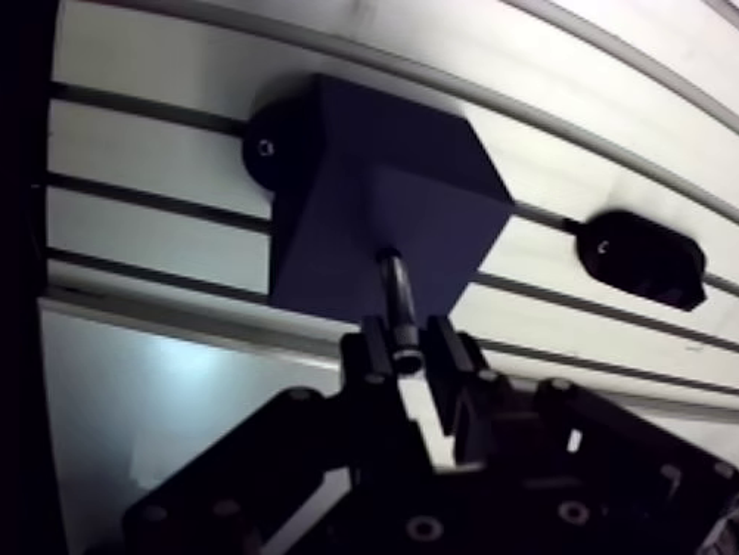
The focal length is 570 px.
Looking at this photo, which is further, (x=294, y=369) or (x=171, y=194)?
(x=294, y=369)

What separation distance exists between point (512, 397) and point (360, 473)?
4.6cm

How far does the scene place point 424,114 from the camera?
9.35 inches

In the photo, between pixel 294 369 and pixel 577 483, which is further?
pixel 294 369

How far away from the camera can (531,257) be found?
316mm

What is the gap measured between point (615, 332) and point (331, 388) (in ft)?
0.66

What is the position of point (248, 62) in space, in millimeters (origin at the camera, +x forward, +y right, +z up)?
(225, -50, 92)

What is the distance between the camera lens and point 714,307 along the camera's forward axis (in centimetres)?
36.8

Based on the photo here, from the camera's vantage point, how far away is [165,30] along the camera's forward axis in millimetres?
209

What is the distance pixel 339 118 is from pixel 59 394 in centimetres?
27.8

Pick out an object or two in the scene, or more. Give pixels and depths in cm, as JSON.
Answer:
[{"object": "dark blue block", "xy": [379, 207], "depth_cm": 19.9}]

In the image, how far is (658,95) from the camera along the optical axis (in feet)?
0.82

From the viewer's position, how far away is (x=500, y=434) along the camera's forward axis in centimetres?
11.0

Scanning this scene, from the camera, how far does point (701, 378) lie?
1.407 feet

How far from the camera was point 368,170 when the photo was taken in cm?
18.8

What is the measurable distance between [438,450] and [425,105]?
0.28 m

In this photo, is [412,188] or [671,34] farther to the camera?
[671,34]

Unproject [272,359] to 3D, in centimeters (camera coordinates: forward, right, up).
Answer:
(33.5, -5.8, -4.9)
